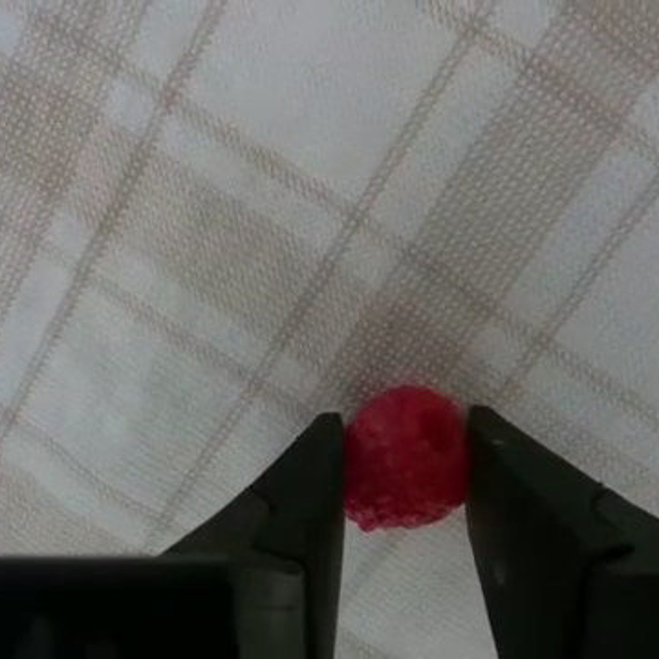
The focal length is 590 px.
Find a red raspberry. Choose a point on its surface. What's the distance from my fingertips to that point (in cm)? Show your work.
Where the fingertips would meet: pixel (388, 439), depth ≈ 11.0 cm
Red raspberry: pixel (407, 460), depth ≈ 9.4 cm
Ahead = object depth − fingertip depth = 9.4 − 11.0 = -1.6 cm
Right of the fingertips ≈ 0.2 cm
Down from the fingertips ≈ 0.1 cm
Straight-line distance = √(ahead² + right² + down²) = √((-1.6)² + 0.2² + 0.1²) = 1.6 cm
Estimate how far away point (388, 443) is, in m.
0.096
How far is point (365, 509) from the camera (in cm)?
9.8
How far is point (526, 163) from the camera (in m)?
0.095
